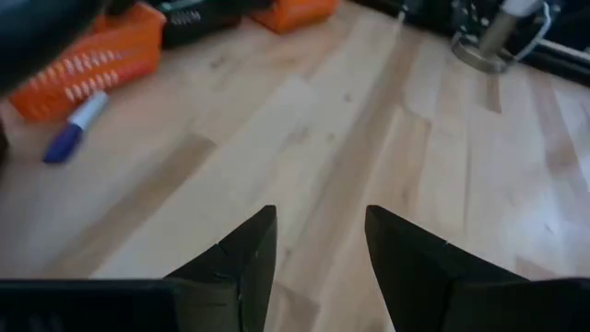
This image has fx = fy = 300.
Which one is more distant from the lens: pixel (418, 235) or pixel (492, 153)?
[A] pixel (418, 235)
[B] pixel (492, 153)
B

Which one is more distant from the lens: pixel (285, 304) or pixel (355, 73)?
[A] pixel (285, 304)
[B] pixel (355, 73)
B

Which one is more distant from the lens: pixel (351, 162) or pixel (151, 266)?
[A] pixel (351, 162)
[B] pixel (151, 266)
A

What distance separates pixel (351, 162) from pixel (492, 153)?
[A] 10.8 centimeters
[B] 17.7 centimeters
[C] 6.6 centimeters
B

Tell me how far into the scene pixel (62, 304) sits, measured from the camera.
[A] 5.8 centimeters
[B] 3.6 centimeters
[C] 2.2 centimeters
[D] 1.3 centimeters
B

what is distance between pixel (151, 266) and pixel (355, 73)
[A] 121.9 centimeters
[B] 32.8 centimeters
[C] 17.1 centimeters
[D] 63.3 centimeters
B

Straight-line distance, pixel (418, 235) to pixel (62, 304)?
[A] 3.3 centimeters
[B] 2.1 centimeters
[C] 5.0 centimeters
[D] 7.6 centimeters
D

